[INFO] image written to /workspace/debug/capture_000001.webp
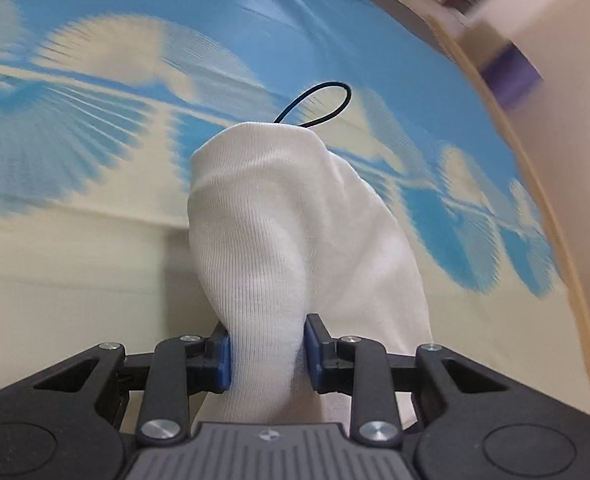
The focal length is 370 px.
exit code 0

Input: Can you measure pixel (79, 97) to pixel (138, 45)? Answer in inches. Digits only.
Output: 4.6
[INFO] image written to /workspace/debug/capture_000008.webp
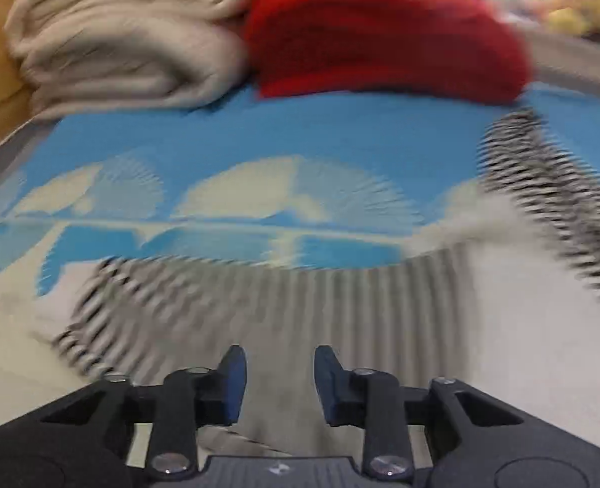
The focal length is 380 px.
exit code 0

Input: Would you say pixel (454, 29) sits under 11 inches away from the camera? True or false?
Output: false
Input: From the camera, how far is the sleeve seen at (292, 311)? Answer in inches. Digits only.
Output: 12.2
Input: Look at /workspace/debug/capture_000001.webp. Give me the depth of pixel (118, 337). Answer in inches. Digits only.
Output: 8.4
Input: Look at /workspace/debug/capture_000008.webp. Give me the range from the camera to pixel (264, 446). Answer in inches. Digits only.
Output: 8.6
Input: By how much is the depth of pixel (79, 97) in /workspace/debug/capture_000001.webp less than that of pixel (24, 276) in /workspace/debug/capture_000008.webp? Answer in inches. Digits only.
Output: 2.9
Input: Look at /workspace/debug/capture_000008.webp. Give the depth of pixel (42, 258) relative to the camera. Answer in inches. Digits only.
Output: 14.8
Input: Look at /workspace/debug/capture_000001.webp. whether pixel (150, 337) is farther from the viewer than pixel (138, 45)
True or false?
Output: false
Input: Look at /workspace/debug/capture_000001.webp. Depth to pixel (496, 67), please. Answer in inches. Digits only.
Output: 47.7
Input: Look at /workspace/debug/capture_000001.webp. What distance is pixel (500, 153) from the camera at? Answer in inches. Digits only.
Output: 34.9
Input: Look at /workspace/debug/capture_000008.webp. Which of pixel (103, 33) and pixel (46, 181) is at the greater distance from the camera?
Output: pixel (103, 33)
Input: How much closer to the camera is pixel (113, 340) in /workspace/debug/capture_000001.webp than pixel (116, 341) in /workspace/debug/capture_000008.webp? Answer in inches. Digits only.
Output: 3.1
